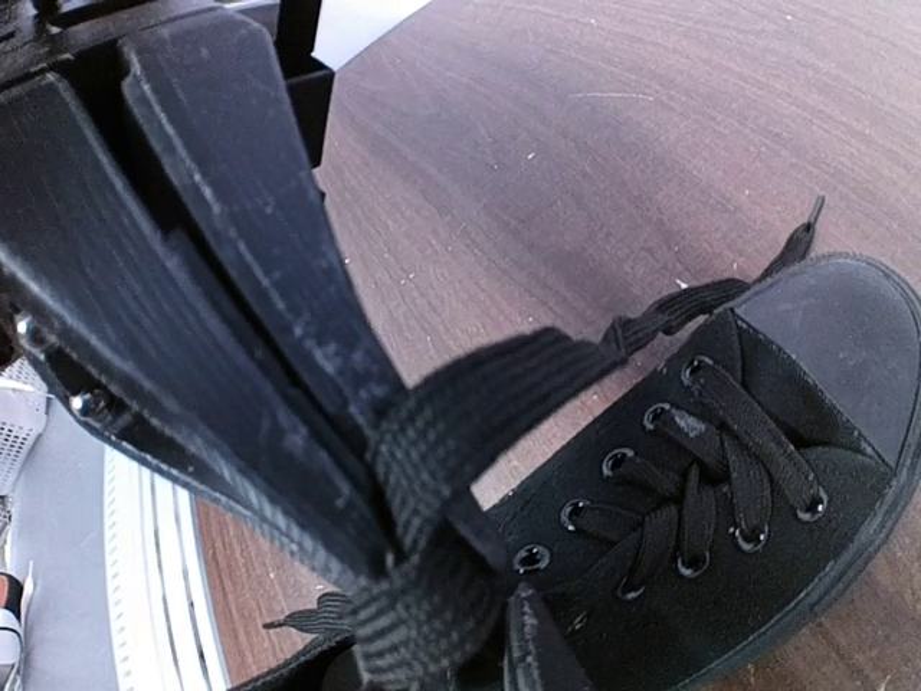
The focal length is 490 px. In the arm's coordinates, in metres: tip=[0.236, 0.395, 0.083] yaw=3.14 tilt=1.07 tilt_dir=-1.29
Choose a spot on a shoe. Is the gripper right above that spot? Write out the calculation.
Shoe: at (717, 507)
Where the gripper would land: (571, 609)
Gap right in the image ≈ 0.052 m
Gap up in the image ≈ 0.017 m
Image right, in the arm's axes = (cos(yaw), sin(yaw)) = (cos(3.14), sin(3.14)) = (-1.000, 0.002)
Image up, in the arm's axes = (-sin(yaw), cos(yaw)) = (-0.002, -1.000)
Move = gap right · image right + gap up · image up = 0.052 · (-1.000, 0.002) + 0.017 · (-0.002, -1.000) = (-0.052, -0.017) m
Goal = tip + move = (0.236, 0.395) + (-0.052, -0.017) = (0.184, 0.378) m
Length of the move = √((-0.052)² + (-0.017)²) = 0.055 m
Lined up (within 0.02 m)? 0.055 ≥ 0.02, so no
